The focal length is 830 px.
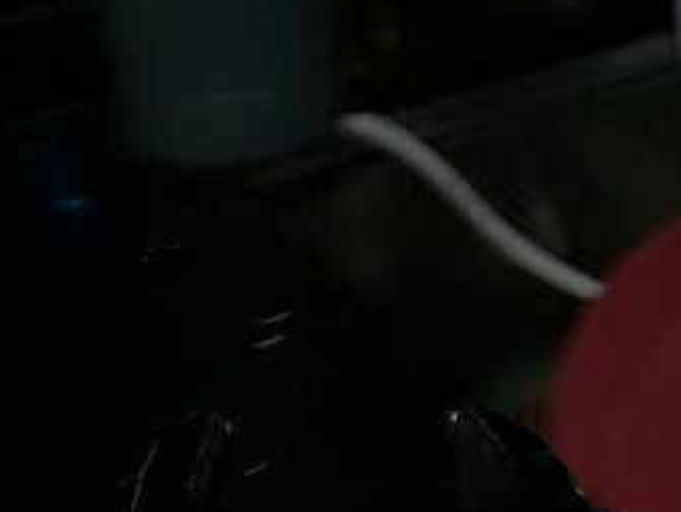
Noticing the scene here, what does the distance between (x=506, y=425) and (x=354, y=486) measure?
12.5 cm

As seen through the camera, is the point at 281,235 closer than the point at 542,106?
Yes

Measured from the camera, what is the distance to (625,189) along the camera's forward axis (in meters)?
0.48

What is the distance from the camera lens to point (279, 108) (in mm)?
375

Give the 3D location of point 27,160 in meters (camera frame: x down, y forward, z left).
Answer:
(-0.048, 0.406, 0.157)

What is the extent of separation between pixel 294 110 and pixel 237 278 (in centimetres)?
9.7

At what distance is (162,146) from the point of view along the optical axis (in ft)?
1.25

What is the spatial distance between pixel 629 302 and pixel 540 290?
0.11m

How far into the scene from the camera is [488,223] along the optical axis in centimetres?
43.9

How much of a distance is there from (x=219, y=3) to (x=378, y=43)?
0.13 metres

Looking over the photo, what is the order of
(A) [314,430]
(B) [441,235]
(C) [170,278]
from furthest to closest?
(B) [441,235] > (C) [170,278] > (A) [314,430]

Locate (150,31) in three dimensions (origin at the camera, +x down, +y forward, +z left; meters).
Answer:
(-0.095, 0.353, 0.081)

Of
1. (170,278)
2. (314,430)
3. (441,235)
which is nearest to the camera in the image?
(314,430)

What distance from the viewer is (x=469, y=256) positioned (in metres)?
0.44

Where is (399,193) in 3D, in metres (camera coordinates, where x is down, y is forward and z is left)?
(-0.032, 0.432, -0.029)

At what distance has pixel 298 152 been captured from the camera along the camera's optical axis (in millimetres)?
395

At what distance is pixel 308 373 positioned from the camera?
26.0 centimetres

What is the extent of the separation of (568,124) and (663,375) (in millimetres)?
172

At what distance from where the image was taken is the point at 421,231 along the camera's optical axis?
436 mm

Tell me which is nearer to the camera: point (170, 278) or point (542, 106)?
point (170, 278)

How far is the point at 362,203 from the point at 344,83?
0.197ft

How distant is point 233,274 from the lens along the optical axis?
12.66 inches

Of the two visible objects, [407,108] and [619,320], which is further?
[407,108]
